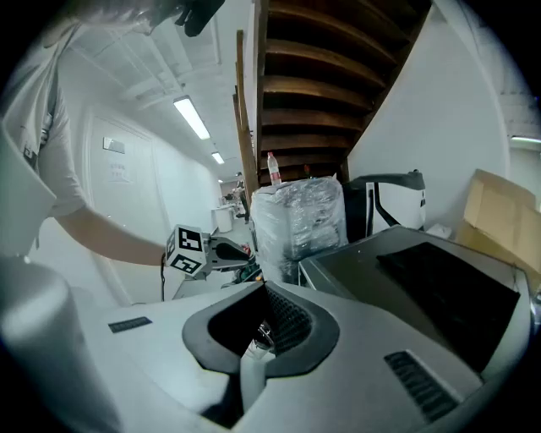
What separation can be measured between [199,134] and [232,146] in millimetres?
1739

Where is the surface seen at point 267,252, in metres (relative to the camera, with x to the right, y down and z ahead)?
(-0.007, 0.231, 0.837)

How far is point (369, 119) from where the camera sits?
3.044 ft

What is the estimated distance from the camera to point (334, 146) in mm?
1267

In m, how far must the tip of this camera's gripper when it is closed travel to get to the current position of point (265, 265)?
0.884

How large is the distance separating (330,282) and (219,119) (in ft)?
9.099

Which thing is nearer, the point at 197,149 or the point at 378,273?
the point at 378,273

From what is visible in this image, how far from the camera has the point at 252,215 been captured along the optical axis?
3.411 ft

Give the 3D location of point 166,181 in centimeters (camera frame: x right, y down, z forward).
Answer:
(-151.3, -53.9, 156.0)

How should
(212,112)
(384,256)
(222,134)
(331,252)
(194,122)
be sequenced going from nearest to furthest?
(384,256) → (331,252) → (194,122) → (212,112) → (222,134)

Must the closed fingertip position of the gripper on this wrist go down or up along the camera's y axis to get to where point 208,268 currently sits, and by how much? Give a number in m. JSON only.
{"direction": "down", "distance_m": 0.061}

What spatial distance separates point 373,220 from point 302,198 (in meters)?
0.690

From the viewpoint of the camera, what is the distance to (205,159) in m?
3.633

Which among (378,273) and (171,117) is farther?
(171,117)

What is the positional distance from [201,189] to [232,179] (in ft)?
4.969

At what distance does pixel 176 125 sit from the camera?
170.4 cm

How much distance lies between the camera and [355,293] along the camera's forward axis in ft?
0.701

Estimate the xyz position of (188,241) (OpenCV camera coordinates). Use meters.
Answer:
(-0.162, 0.048, 0.234)

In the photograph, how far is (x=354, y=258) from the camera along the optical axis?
0.324 meters

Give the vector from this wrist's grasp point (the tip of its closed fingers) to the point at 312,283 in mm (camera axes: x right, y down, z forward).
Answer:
(110, 103, 169)

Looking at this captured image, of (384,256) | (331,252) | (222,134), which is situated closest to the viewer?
(384,256)

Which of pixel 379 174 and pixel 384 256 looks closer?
pixel 384 256

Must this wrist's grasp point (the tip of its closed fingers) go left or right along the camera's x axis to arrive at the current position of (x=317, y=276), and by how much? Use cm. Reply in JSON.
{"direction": "right", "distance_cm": 12.9}

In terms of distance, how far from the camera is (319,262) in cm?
34.6

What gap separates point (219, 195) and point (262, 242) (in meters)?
3.929

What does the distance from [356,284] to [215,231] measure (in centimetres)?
374.6

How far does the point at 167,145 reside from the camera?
5.228ft
